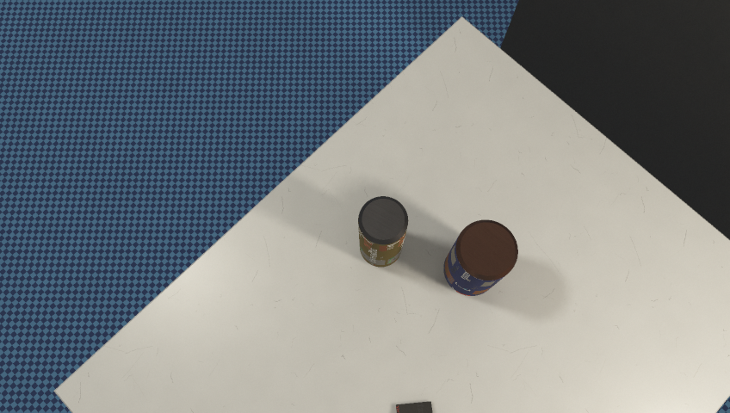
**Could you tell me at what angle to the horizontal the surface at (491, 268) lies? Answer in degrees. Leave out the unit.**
0

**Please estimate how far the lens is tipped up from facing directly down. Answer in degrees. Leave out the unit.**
16

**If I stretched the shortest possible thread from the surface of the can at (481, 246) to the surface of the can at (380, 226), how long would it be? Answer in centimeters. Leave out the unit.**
5.5

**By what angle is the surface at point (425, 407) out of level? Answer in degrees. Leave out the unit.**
15

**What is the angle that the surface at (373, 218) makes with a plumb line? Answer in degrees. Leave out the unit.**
90

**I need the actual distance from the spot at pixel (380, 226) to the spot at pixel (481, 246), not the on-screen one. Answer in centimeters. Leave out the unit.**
11.0

